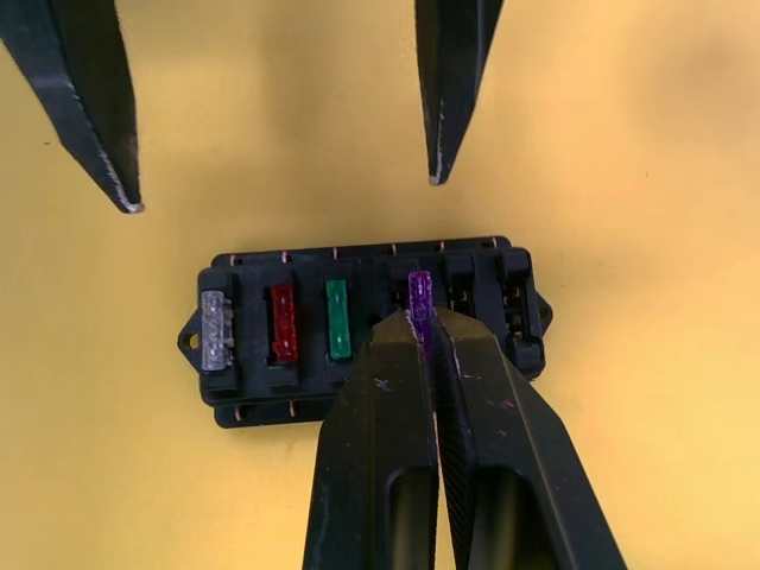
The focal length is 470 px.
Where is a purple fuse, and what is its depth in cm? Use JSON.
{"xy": [420, 282], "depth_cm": 10.8}
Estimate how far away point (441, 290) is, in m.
0.127
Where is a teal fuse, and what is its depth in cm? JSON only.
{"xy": [336, 285], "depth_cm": 11.8}
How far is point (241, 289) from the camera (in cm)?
12.1
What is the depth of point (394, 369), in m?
0.072
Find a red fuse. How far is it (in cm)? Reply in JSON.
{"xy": [283, 309], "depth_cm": 11.6}
